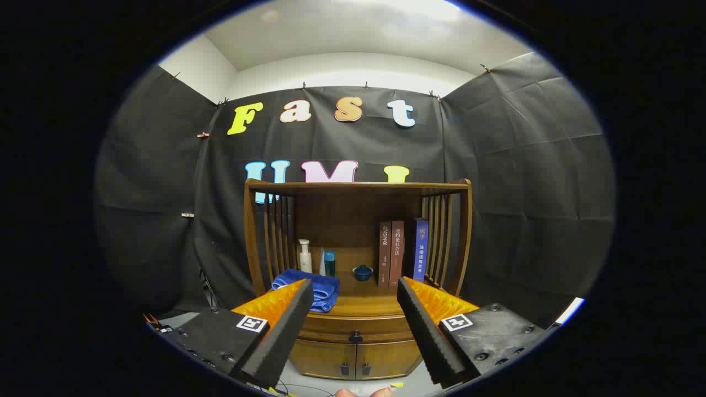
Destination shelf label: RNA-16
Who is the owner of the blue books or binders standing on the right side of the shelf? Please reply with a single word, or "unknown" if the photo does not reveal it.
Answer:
Unknown
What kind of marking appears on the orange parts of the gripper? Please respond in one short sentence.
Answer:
Each orange part bears a square black-and-white marker.
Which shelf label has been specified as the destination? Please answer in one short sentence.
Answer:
The specified destination shelf label is RNA-16.
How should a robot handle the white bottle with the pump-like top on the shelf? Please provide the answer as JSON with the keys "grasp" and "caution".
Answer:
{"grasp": "Hold the body of the bottle gently from the sides and keep it upright.", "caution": "Avoid pressing the top or knocking over the neighbouring items."}
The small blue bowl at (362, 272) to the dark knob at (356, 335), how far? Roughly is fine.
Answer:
280 mm
